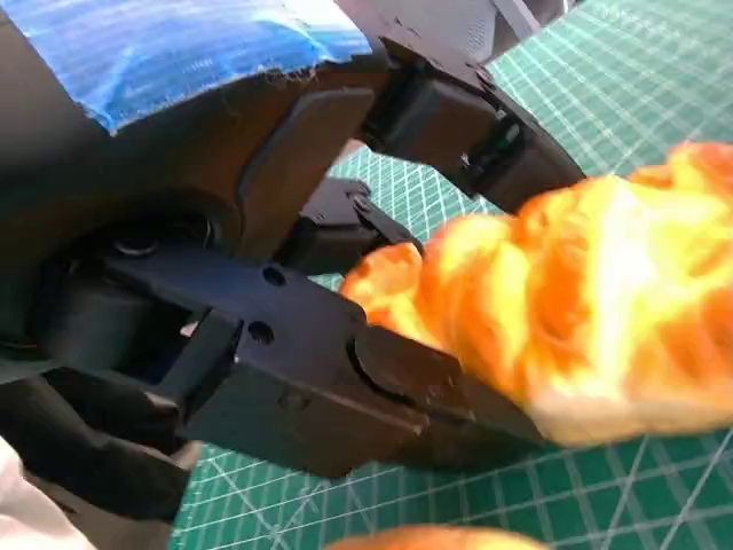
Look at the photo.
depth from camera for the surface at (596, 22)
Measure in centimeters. Approx. 25.6 cm.
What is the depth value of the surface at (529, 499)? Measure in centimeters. Approx. 10.8 cm.
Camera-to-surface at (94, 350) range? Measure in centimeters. Approx. 6.2 cm.
